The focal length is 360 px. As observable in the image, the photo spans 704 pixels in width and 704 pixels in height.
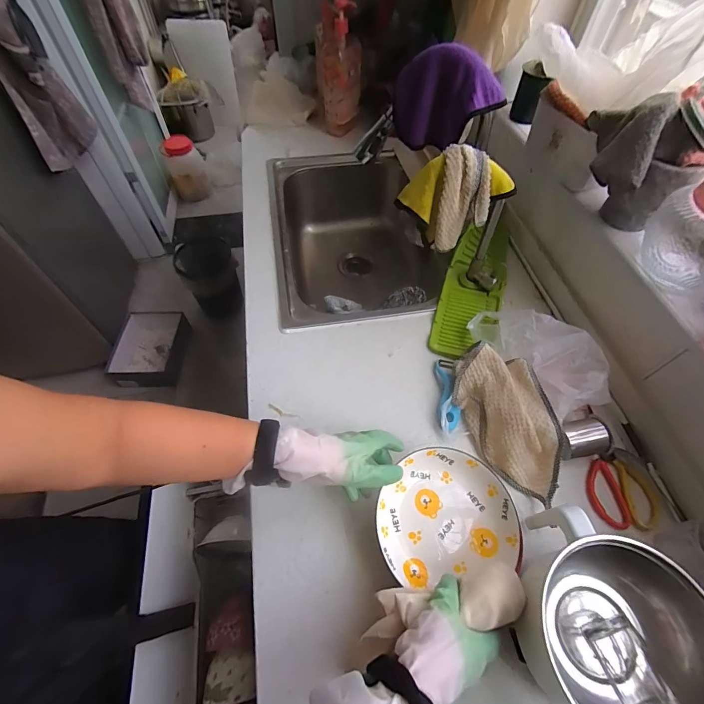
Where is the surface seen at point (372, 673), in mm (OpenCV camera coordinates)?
(18, 281, 314)

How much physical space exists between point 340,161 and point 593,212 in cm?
62.4

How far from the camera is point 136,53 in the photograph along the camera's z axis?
1.305 meters

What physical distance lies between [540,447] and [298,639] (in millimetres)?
394

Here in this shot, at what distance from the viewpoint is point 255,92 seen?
39.73 inches

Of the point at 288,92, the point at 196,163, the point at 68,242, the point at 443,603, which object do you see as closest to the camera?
the point at 443,603

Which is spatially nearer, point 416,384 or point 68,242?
point 416,384

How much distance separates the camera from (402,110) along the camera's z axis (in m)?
0.617

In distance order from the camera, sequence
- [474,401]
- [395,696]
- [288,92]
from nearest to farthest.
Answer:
[395,696], [474,401], [288,92]

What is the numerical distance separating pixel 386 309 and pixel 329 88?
635mm

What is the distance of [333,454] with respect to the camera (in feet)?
1.287

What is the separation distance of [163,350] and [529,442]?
4.618 feet

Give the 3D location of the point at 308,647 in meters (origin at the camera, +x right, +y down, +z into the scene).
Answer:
(-0.051, 0.347, 0.422)

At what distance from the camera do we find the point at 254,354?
0.631 m

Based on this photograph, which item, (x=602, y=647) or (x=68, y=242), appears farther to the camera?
(x=68, y=242)

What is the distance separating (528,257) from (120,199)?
1.461 metres

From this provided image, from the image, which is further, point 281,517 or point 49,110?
point 49,110

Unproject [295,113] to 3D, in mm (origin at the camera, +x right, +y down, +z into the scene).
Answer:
(-162, -681, 1029)

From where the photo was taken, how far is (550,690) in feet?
1.283

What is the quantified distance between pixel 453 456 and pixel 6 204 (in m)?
1.563

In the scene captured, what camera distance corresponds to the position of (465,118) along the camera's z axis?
0.562 metres

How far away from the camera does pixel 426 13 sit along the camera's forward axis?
89.9 cm

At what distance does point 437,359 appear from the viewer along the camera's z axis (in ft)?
2.055
